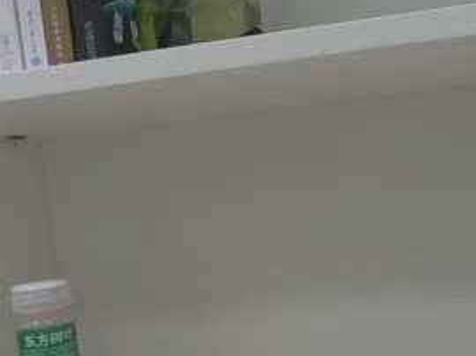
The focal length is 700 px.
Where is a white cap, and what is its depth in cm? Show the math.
Pixel: (48, 295)
Edges: (11, 303), (72, 290)
Apparent size = sqrt((72 - 11)^2 + (303 - 290)^2) = 62 px
True size ≈ 4.2 cm
Distance from the camera = focal length * true size / apparent size = 700 * 4.2 / 62 = 47.4 cm
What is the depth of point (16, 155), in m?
0.658
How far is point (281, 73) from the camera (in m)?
0.457
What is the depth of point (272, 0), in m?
0.646
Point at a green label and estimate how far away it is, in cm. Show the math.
Pixel: (53, 344)
Edges: (20, 350), (76, 341)
Apparent size = sqrt((76 - 20)^2 + (350 - 341)^2) = 57 px
True size ≈ 3.8 cm
Distance from the camera = focal length * true size / apparent size = 700 * 3.8 / 57 = 46.7 cm
